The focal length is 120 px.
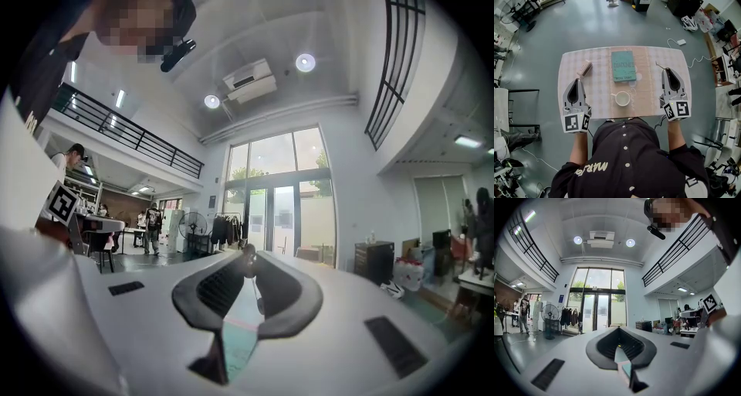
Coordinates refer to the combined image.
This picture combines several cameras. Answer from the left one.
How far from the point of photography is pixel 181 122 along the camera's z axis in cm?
390.5

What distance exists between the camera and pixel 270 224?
3283mm

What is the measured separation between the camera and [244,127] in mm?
4156

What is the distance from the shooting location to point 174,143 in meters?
3.797

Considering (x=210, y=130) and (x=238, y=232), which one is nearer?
(x=238, y=232)

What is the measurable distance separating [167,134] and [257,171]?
3641mm

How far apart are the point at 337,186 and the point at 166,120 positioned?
19.804 feet

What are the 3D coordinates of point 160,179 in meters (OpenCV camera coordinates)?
(-3.011, -0.510, 3.330)

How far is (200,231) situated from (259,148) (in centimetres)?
373.3

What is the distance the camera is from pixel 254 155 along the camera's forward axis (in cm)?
422.7

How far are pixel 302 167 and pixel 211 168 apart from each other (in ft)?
11.465

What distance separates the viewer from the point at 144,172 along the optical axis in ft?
8.712

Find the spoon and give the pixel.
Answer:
(248, 260)

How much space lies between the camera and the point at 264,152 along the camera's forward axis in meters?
4.045

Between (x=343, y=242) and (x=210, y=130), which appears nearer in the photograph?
(x=343, y=242)

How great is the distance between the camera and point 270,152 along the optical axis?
3.924 meters

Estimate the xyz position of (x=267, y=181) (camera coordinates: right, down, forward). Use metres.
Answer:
(0.538, -0.431, 3.626)

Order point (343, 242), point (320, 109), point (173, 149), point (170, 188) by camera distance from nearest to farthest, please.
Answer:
point (343, 242) < point (320, 109) < point (173, 149) < point (170, 188)
